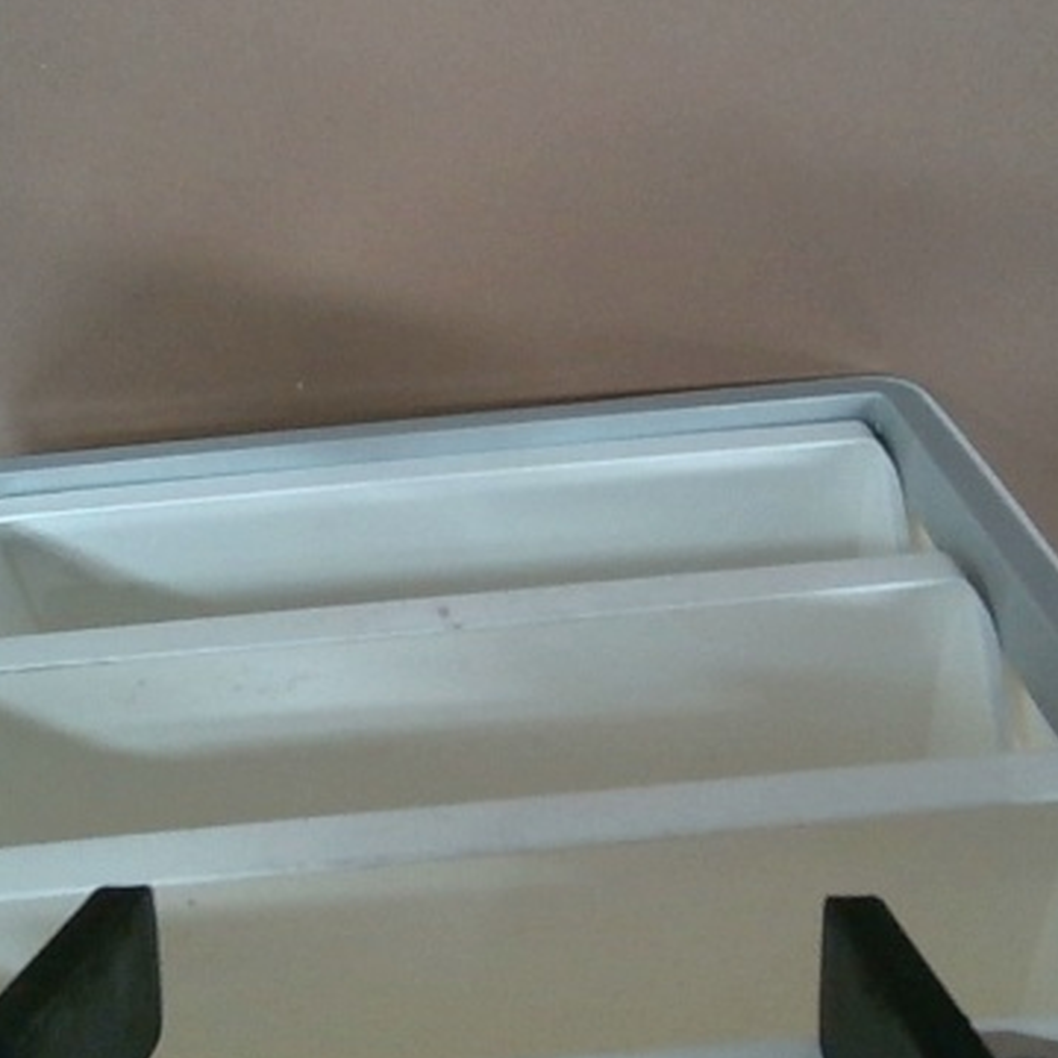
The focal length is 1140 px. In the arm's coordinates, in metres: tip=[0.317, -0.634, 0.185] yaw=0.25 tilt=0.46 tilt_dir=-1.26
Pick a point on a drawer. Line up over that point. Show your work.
Drawer: at (442, 941)
Spot straight below the gripper: (503, 391)
Offset right in the picture ≈ -0.012 m
Offset up in the picture ≈ -0.035 m
Picture right, in the arm's axes = (cos(yaw), sin(yaw)) = (cos(0.25), sin(0.25)) = (0.969, 0.247)
Picture up, in the arm's axes = (-sin(yaw), cos(yaw)) = (-0.247, 0.969)
Move = offset right × picture right + offset up × picture up = -0.012 × (0.969, 0.247) + (-0.035) × (-0.247, 0.969) = (-0.003, -0.037) m
New position = tip + move = (0.317, -0.634) + (-0.003, -0.037) = (0.314, -0.671) m
Distance to move = √((-0.003)² + (-0.037)²) = 0.037 m
Lined up already (within 0.02 m)? 0.037 ≥ 0.02, so no
